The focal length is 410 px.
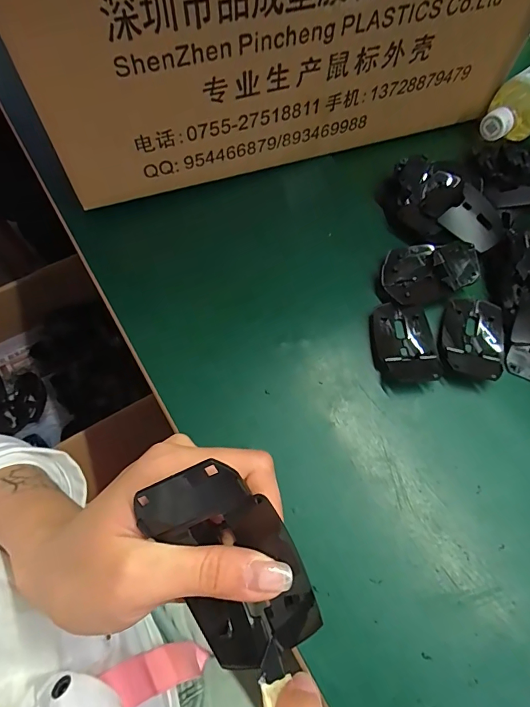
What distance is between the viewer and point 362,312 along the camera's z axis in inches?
14.80

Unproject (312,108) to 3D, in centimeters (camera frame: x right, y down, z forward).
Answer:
(4.8, -24.7, 41.1)

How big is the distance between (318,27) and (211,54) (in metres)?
0.097

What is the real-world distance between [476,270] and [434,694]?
1.085ft

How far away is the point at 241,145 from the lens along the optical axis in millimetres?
417

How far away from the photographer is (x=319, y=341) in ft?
1.198

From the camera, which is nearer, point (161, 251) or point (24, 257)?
point (161, 251)

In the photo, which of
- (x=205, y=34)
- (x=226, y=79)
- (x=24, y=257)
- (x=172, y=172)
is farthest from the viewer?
(x=24, y=257)

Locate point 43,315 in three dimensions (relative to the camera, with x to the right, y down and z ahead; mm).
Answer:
(-488, -84, 897)

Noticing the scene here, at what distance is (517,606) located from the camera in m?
0.284

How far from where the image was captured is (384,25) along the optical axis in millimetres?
366

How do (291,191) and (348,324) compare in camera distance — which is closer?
(348,324)

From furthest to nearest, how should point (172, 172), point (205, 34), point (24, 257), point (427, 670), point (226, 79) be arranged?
point (24, 257) → point (172, 172) → point (226, 79) → point (205, 34) → point (427, 670)

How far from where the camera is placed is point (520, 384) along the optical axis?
351 millimetres

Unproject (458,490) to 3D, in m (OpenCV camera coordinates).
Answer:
(0.151, 0.107, 0.317)

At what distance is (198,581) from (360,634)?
0.190m

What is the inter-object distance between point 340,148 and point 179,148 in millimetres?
192

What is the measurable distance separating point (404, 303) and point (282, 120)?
0.221 m

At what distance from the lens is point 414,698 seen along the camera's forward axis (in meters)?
0.263

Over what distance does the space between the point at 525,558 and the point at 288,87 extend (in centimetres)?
44.2

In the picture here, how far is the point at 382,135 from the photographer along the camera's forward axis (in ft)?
1.560

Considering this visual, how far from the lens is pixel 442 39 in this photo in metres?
0.400

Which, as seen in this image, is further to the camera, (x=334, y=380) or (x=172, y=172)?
(x=172, y=172)
